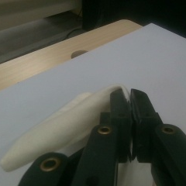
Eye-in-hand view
Operator: Find the distance between the point at (31, 178) and the camera. [centimetres] Just the number.
Robot: 5.4
Operator: Length of the straight line joining the point at (13, 35) and the point at (1, 101) (centimetres)? Just the number.
Robot: 163.9
Operator: How far away does the point at (1, 101) sit from the point where this was shot (centimetres)? Just the number.
Robot: 27.5
